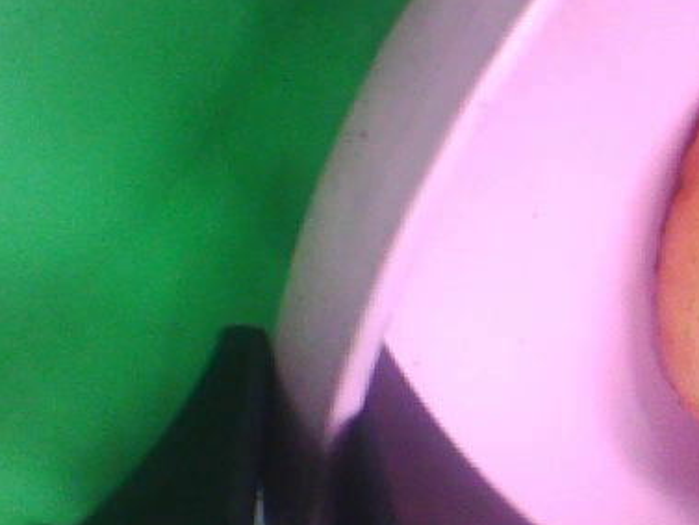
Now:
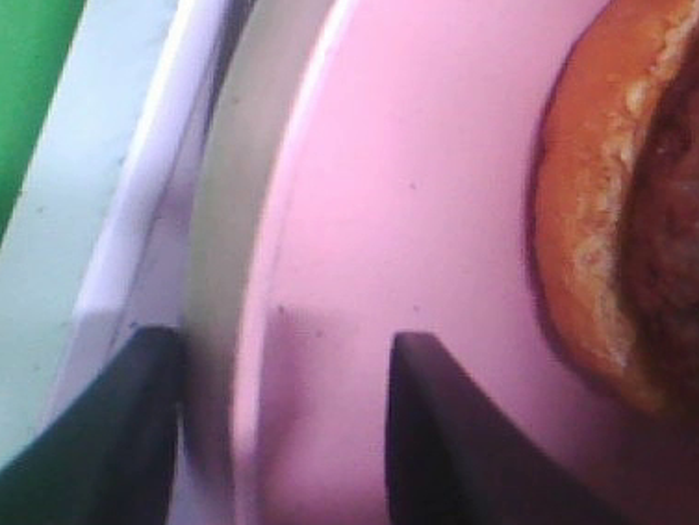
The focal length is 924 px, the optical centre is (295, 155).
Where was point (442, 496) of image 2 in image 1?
on the gripper
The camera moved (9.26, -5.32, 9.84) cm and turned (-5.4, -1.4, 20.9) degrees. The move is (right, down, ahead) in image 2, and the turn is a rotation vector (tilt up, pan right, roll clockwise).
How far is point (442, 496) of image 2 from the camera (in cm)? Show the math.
Match in image 1: it moves with the camera, so can't triangulate
Depth by eye: about 10.2 cm
